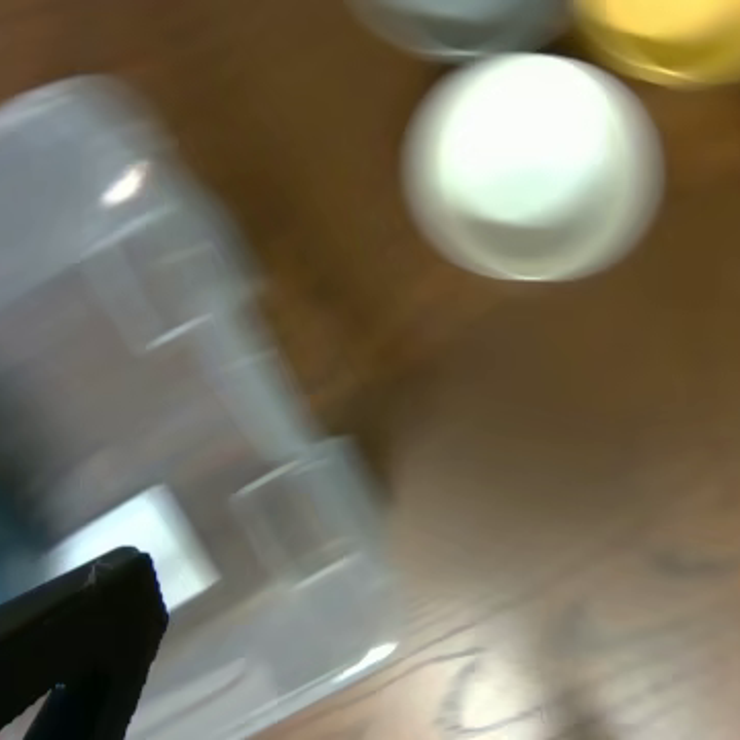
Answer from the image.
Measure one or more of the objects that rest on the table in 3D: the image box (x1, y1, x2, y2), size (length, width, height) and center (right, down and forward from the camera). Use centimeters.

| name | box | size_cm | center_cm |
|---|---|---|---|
| white cup | [403, 53, 662, 280] | [14.8, 11.5, 3.2] | [9.2, -11.1, 36.9] |

